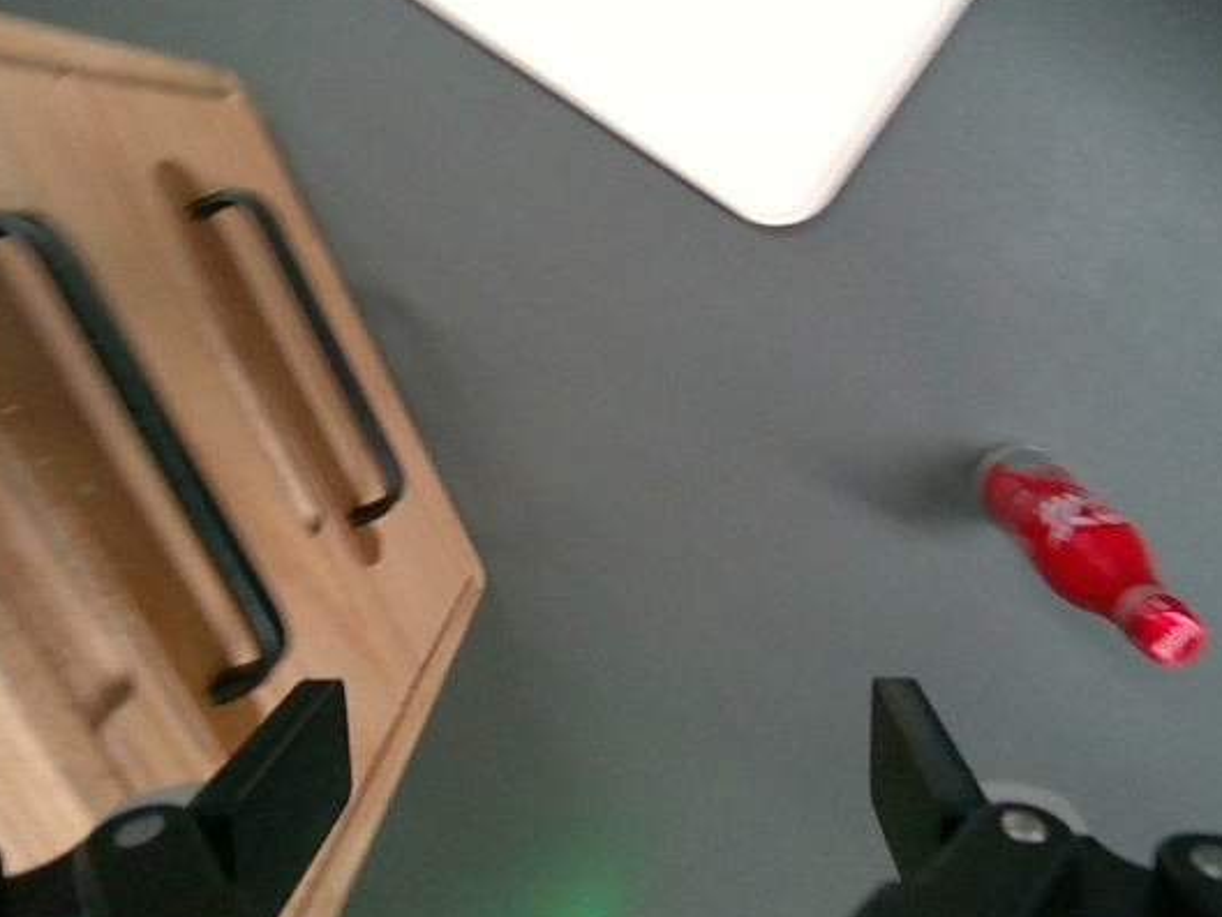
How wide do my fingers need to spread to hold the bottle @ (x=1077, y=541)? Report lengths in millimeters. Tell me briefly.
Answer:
Around 51 millimetres across.
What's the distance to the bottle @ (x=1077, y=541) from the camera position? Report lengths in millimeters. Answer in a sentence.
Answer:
It's roughly 447 millimetres from the lens.
